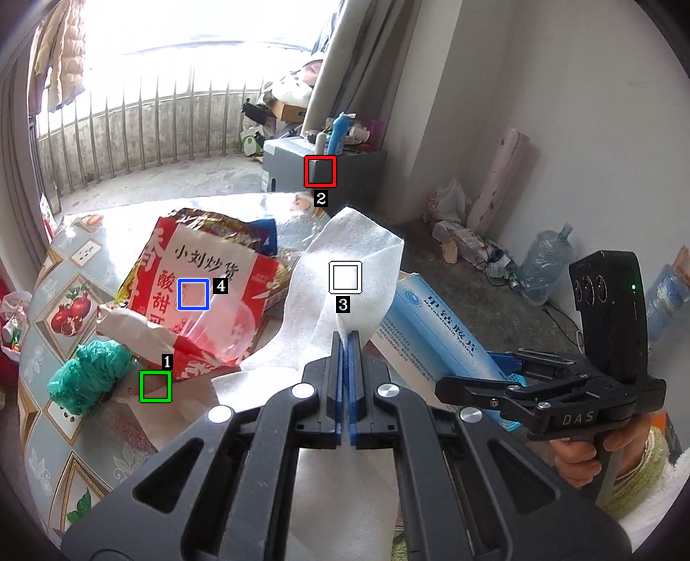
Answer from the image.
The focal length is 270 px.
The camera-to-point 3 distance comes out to 13.8 centimetres.
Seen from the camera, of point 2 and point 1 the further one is point 2.
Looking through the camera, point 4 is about 25.8 centimetres away.
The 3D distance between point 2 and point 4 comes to 89.5 centimetres.
